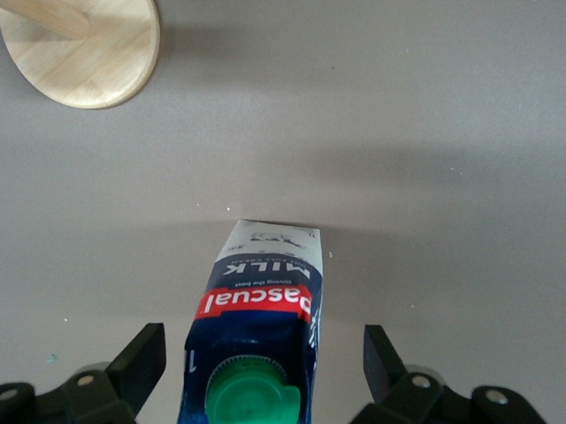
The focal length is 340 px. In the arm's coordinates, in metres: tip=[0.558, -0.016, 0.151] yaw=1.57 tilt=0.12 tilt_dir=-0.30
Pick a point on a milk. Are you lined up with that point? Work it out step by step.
Milk: pixel (258, 327)
Where the gripper would land: (264, 345)
Error right in the picture ~ 0.001 m
Error up in the picture ~ 0.023 m
Picture right, in the arm's axes = (cos(yaw), sin(yaw)) = (cos(1.57), sin(1.57)) = (0.001, 1.000)
Picture up, in the arm's axes = (-sin(yaw), cos(yaw)) = (-1.000, 0.001)
Move = error right * picture right + error up * picture up = 0.001 * (0.001, 1.000) + 0.023 * (-1.000, 0.001) = (-0.023, 0.001) m
Goal = tip + move = (0.558, -0.016) + (-0.023, 0.001) = (0.535, -0.015) m
Length of the move = sqrt((-0.023)**2 + 0.001**2) = 0.023 m
Lined up (within 0.02 m)? 0.023 >= 0.02, so no
